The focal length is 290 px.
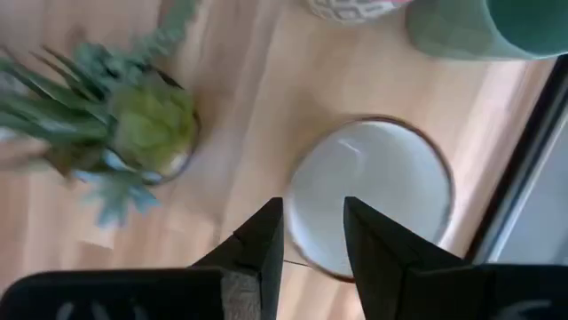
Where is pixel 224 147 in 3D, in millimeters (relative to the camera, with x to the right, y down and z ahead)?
(-66, -15, 299)

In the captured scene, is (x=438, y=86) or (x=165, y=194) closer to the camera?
(x=438, y=86)

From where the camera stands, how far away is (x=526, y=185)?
33.5 centimetres

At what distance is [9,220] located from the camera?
29.4 cm

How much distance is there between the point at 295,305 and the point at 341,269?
10.2 cm

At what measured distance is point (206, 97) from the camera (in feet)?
0.94

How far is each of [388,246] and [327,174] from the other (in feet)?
0.66

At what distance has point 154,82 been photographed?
0.22 metres

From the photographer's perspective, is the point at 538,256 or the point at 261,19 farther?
the point at 538,256

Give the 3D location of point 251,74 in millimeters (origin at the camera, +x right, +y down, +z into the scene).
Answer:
(-37, -87, 286)

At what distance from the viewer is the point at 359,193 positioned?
275 millimetres

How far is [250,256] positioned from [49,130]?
195mm

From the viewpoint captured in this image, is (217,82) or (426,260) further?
(217,82)

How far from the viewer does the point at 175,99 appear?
216 mm

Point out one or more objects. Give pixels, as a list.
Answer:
- white mug [371, 197]

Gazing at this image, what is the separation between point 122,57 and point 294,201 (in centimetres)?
18.5

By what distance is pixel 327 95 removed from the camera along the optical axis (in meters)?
0.25

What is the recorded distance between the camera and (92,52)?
22.4 cm
